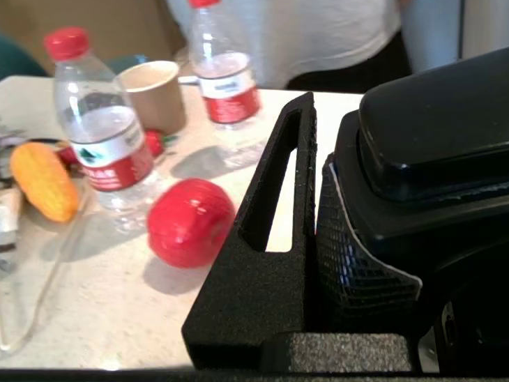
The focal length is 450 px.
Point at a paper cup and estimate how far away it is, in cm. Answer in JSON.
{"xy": [155, 96], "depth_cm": 55.0}
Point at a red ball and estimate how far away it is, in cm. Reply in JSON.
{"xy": [191, 222], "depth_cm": 38.6}
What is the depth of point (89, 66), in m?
0.390
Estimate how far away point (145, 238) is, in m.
0.457
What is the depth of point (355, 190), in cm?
7.5
